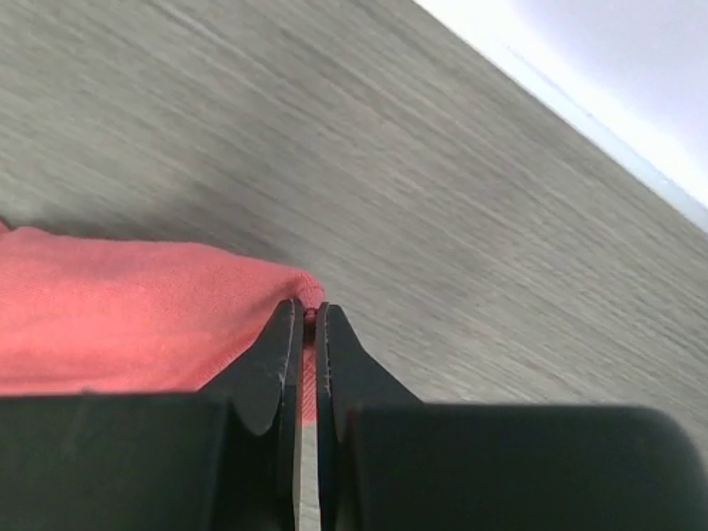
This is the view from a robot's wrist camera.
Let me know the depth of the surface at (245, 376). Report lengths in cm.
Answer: 9.2 cm
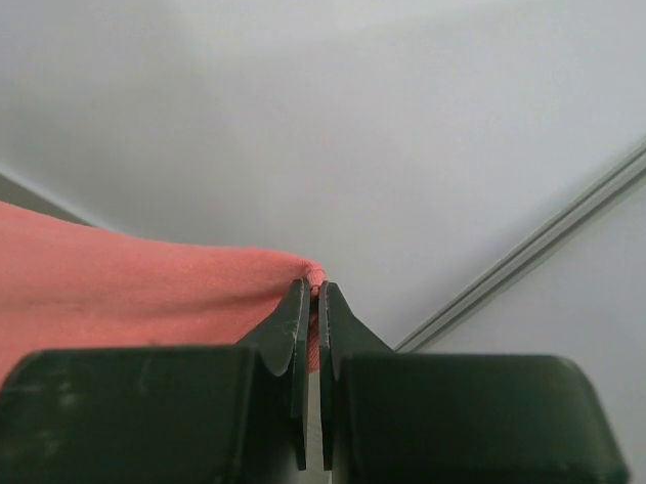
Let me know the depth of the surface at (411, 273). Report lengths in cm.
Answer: 69.6 cm
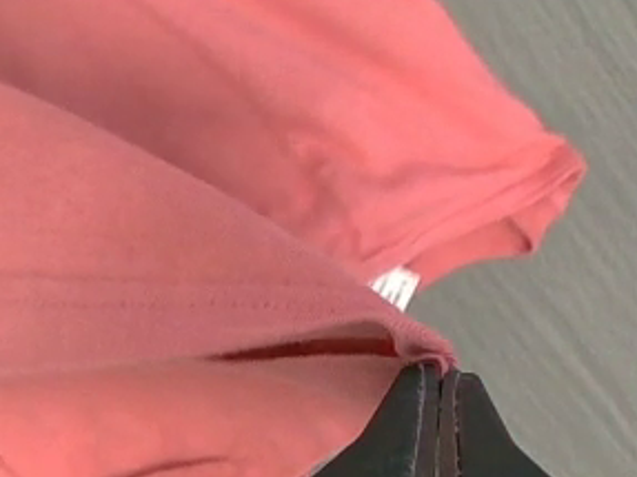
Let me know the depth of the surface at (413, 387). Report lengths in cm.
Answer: 13.0 cm
